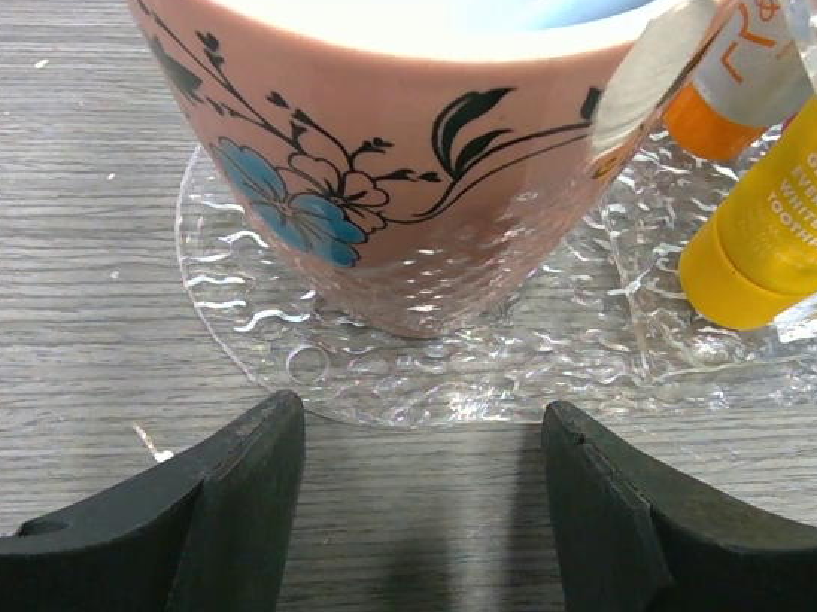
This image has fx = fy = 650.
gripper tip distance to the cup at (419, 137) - 92 millimeters.
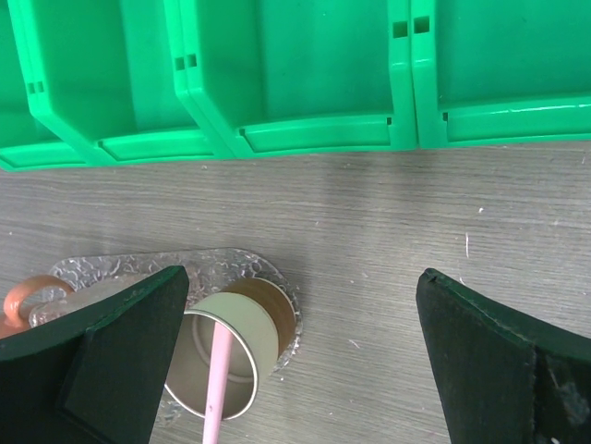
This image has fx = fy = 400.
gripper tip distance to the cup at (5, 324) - 293 millimeters.
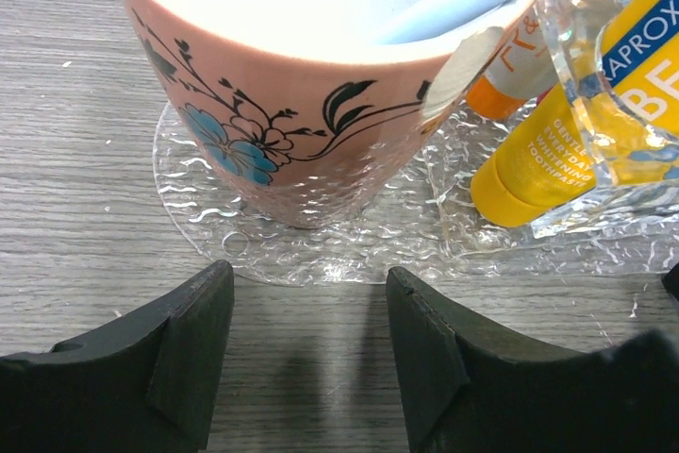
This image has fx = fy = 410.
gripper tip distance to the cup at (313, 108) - 91 millimeters.
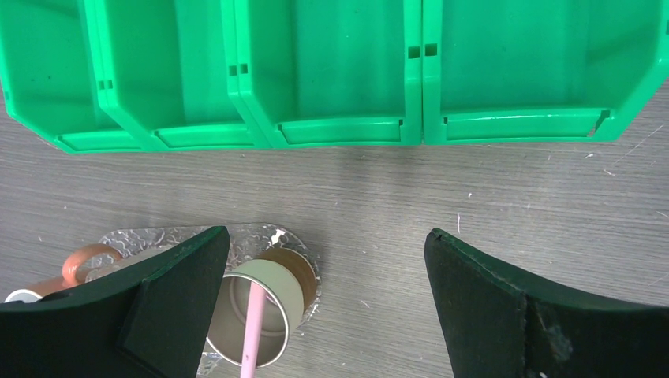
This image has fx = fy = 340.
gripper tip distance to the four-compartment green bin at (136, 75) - 236 millimeters.
